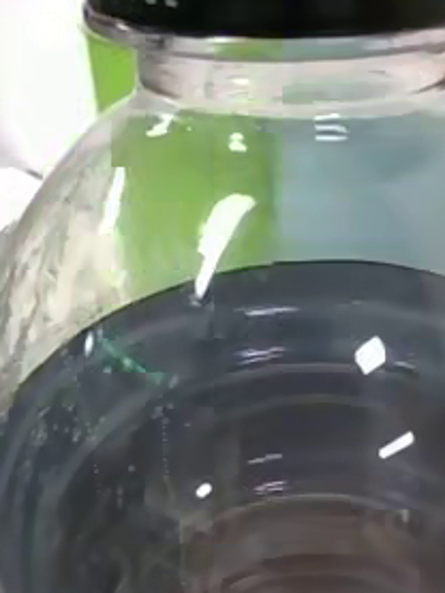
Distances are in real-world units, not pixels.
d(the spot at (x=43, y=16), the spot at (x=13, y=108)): 133 millimetres
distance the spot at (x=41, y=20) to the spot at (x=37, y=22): 10 millimetres
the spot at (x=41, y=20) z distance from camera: 807 millimetres
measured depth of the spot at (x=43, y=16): 801 millimetres
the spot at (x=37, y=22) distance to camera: 815 millimetres
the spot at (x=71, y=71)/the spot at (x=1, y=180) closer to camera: The spot at (x=71, y=71)
